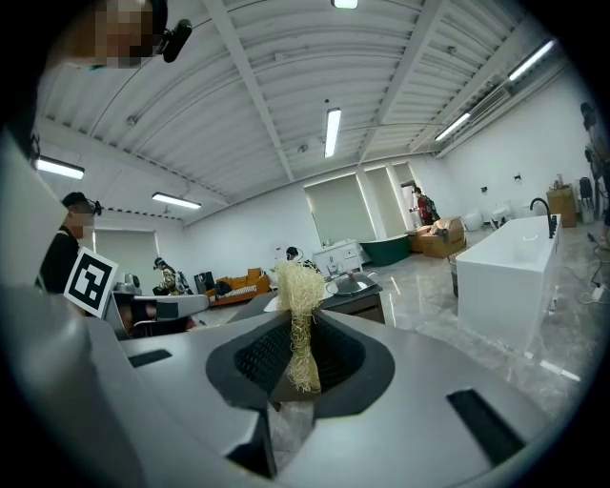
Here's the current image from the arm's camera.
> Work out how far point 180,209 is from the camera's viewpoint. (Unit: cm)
Maybe 323.2cm.
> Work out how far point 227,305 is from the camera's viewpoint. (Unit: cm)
Maybe 337.8cm.
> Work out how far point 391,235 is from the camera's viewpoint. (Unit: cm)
Maybe 364.6cm.
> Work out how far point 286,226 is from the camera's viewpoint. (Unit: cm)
Maybe 382.9cm.
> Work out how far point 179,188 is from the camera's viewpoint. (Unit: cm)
Maybe 212.3cm.
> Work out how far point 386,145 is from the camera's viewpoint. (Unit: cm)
Maybe 310.9cm.
